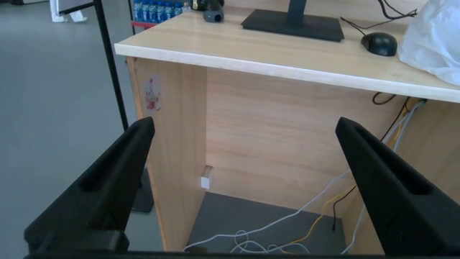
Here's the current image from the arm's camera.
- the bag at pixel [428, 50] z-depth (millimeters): 371
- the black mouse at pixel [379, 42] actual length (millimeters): 72
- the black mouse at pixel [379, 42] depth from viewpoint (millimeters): 444
